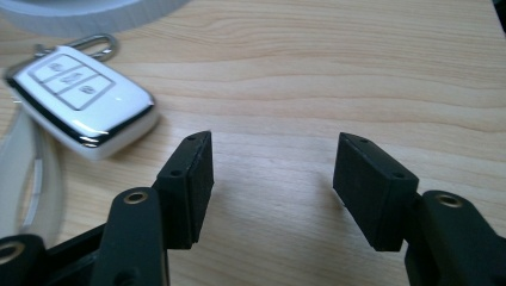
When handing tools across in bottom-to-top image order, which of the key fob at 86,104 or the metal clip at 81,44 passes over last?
the metal clip
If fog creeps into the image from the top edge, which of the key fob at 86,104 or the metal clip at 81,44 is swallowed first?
the metal clip
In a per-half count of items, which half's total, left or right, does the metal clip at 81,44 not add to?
right
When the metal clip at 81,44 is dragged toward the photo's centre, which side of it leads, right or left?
right
